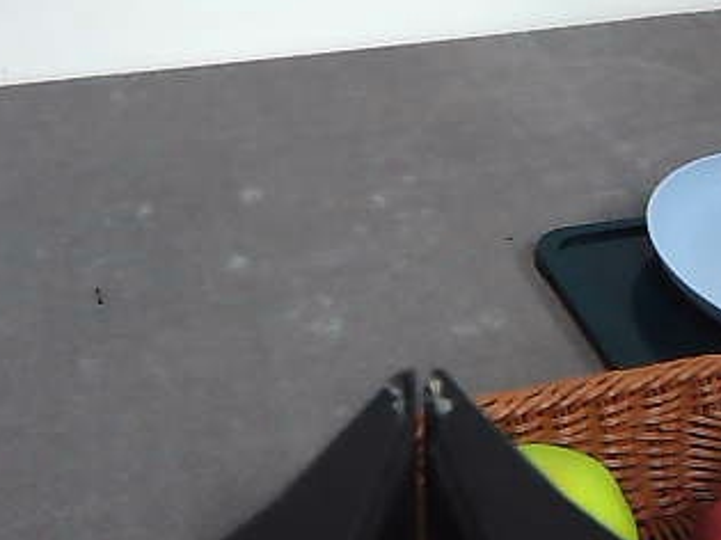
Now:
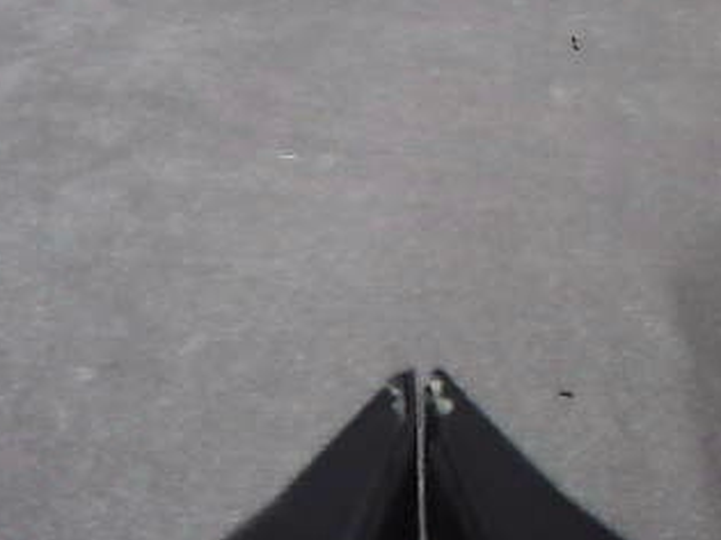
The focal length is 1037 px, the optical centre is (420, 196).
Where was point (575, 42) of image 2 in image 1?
[99, 294]
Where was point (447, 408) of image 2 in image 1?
on the gripper
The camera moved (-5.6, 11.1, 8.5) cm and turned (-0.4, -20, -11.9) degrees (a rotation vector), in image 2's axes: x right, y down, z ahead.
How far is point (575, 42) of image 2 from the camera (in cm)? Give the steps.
Match in image 1: (99, 294)
Lens distortion: small
With the camera's turn undone = (99, 294) rotated by (0.4, 20, 11.9) degrees = (457, 254)
Disparity in y = 254 - 42 = 212 px
Pixels from centre = 254 - 196 = 58 px
Depth = (focal length · move down - pixels from centre · move ahead) / disparity = (1037 · 11.1 - 58 · 8.5) / 212 = (11510.7 - 493) / 212 = 11017.7 / 212 = 52.0 cm
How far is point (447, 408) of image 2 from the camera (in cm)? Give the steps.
Match in image 1: it moves with the camera, so can't triangulate
Estimated depth ≈ 11.7 cm
